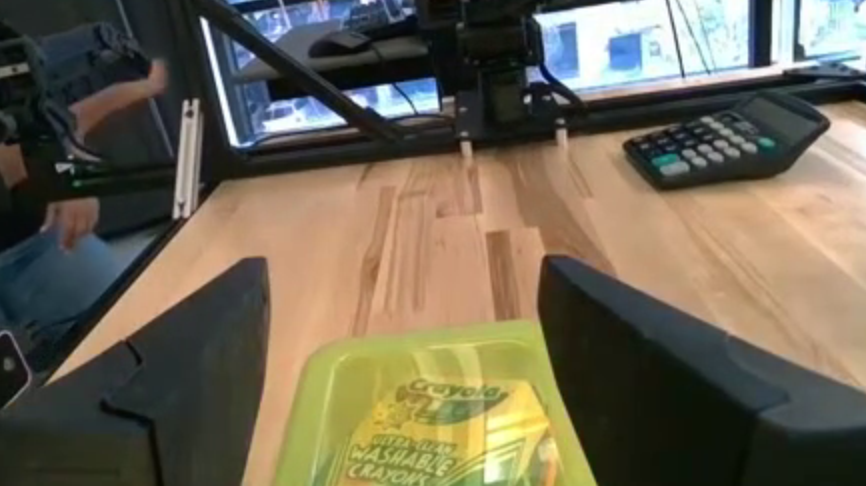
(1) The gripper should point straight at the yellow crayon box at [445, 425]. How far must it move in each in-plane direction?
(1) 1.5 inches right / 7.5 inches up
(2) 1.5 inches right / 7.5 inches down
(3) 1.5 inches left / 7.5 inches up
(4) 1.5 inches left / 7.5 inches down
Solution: (2) 1.5 inches right / 7.5 inches down
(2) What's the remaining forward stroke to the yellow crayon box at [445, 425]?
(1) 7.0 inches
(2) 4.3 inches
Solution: (1) 7.0 inches
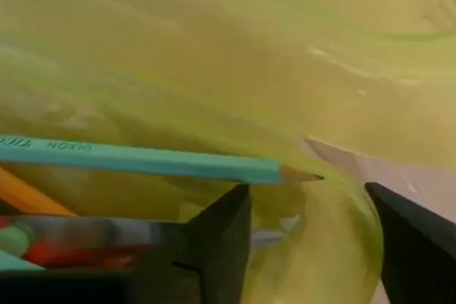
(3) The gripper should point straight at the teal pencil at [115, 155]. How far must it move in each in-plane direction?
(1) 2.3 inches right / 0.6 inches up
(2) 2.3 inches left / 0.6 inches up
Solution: (2) 2.3 inches left / 0.6 inches up
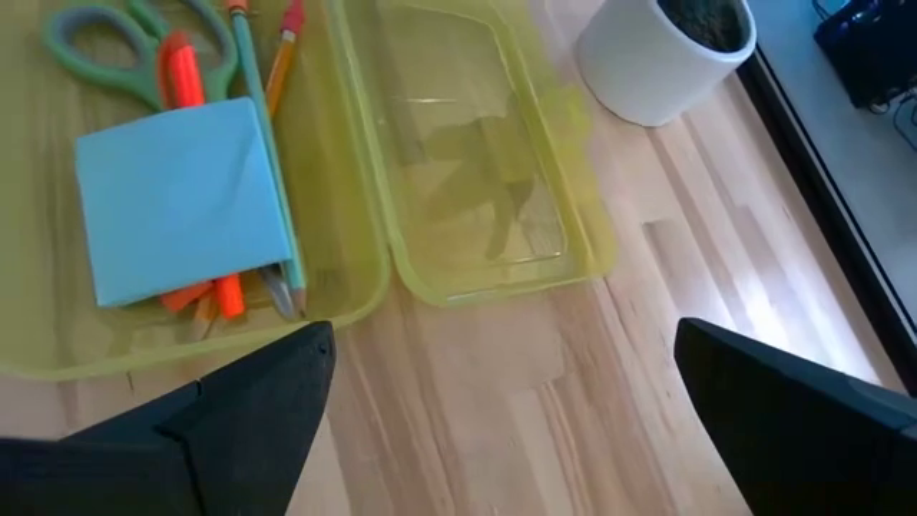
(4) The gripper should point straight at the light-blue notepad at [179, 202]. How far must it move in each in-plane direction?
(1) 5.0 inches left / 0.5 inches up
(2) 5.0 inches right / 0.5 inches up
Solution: (1) 5.0 inches left / 0.5 inches up
